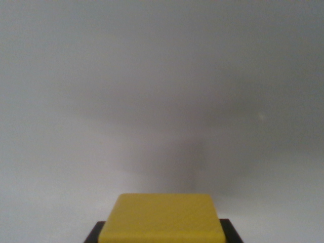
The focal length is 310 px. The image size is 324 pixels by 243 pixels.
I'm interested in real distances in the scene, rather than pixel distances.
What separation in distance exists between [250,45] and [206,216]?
0.105 metres

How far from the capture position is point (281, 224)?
0.189 meters

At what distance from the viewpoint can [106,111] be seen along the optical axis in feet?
0.622

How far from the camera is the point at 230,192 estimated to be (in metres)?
0.189

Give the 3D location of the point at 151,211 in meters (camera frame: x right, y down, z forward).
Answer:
(-0.005, 0.035, 0.126)

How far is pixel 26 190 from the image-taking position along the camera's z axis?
0.198 metres

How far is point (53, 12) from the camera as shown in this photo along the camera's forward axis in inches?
7.29

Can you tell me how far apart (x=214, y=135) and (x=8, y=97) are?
5.05 inches

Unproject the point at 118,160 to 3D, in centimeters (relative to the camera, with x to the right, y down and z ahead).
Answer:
(-2.9, 2.2, 19.2)

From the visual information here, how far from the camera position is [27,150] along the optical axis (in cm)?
19.5

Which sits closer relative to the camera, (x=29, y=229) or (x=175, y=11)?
(x=175, y=11)

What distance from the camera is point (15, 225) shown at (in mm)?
201

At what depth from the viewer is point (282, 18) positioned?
0.176 m

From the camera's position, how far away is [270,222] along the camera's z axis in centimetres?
18.9

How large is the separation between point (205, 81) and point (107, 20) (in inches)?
2.68

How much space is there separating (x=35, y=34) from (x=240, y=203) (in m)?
0.160

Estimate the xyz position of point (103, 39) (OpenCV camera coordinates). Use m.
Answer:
(-0.036, -0.051, 0.185)

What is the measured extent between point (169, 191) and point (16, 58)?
0.123m
